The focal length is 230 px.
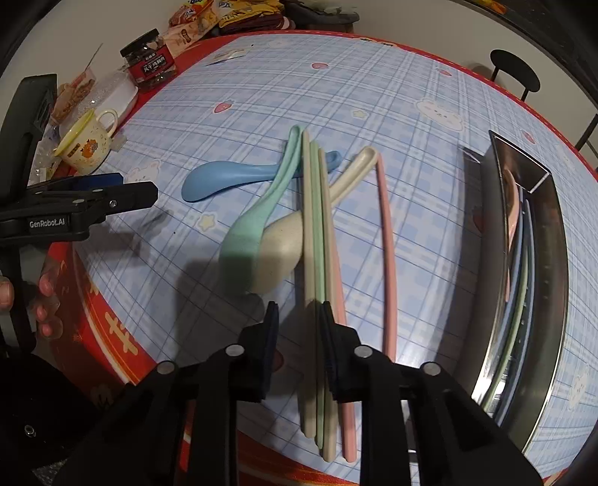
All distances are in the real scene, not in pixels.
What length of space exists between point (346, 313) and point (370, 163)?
0.12m

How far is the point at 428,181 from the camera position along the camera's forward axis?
172mm

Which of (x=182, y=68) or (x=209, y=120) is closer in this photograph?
(x=209, y=120)

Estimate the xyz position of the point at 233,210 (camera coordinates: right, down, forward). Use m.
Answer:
(-0.054, -0.032, 0.184)

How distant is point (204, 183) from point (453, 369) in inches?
9.59

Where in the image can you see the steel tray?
[542, 299]

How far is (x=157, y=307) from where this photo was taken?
6.34 inches

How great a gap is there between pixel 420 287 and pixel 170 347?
19.2 cm

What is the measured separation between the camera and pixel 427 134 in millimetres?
193

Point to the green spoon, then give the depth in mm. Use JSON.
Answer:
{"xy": [254, 224], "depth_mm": 150}

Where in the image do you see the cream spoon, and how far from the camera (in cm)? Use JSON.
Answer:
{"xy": [284, 243], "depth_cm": 14.9}

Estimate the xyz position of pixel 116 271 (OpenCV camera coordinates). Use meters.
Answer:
(-0.185, 0.023, 0.180)

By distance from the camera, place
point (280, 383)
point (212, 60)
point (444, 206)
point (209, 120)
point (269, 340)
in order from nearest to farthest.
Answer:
point (269, 340) → point (280, 383) → point (444, 206) → point (209, 120) → point (212, 60)

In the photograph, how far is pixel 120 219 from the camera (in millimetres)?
204

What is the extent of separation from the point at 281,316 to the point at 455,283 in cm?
12.8

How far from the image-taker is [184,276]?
0.17 metres

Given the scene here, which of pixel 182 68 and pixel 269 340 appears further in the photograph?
pixel 182 68

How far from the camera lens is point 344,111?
0.708ft

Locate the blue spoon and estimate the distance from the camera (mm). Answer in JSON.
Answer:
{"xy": [224, 179], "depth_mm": 178}

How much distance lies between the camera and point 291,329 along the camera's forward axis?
0.474 ft

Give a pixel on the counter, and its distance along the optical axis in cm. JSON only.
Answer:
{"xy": [373, 94], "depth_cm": 22.5}

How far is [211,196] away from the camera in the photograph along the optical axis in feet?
0.63
